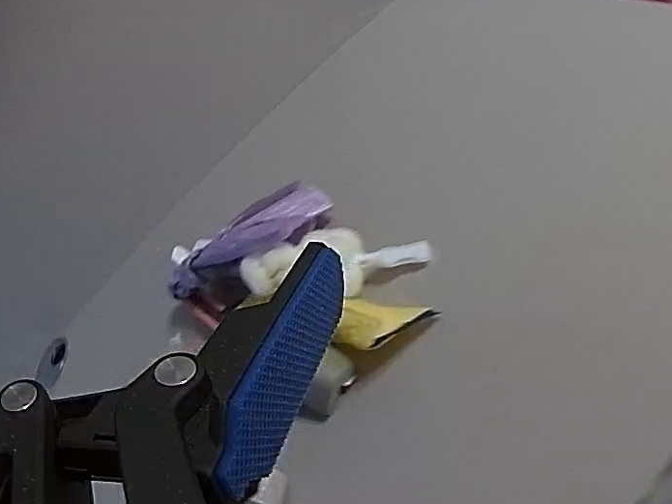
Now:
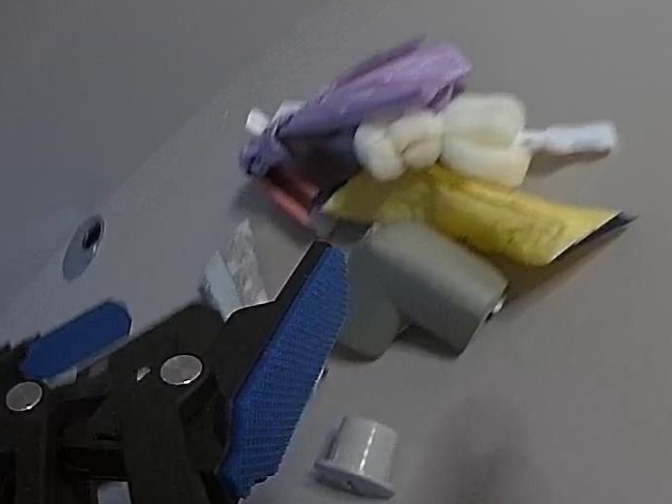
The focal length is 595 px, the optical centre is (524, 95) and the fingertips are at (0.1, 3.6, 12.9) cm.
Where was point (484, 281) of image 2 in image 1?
[334, 364]
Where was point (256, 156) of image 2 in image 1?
[178, 283]
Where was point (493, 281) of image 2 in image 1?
[341, 364]
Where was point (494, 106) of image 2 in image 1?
[335, 237]
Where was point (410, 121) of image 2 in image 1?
[276, 252]
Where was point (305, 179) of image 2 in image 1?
[215, 299]
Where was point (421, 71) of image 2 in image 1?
[292, 210]
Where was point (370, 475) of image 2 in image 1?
[268, 503]
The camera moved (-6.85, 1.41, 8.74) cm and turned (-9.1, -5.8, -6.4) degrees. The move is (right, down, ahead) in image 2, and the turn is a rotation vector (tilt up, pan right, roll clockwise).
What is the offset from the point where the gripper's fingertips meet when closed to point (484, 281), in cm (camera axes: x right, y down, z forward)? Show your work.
In image 1: (334, 364)
Lens distortion: too large to triangulate
Depth: about 21.8 cm
Right of the camera: about -1.5 cm
Down from the camera: about 7.1 cm
From the fingertips = (right, down, depth) - fingertips = (-1.5, 7.1, 21.8) - (0.1, 3.6, 12.9) = (-1.6, 3.5, 8.9) cm
Between the fingers? no
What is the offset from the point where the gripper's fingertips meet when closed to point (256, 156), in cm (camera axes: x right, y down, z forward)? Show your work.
In image 1: (178, 283)
Lens distortion: too large to triangulate
Depth: about 30.0 cm
Right of the camera: about -14.6 cm
Down from the camera: about 3.3 cm
From the fingertips = (right, down, depth) - fingertips = (-14.6, 3.3, 30.0) - (0.1, 3.6, 12.9) = (-14.7, -0.3, 17.1) cm
Between the fingers? no
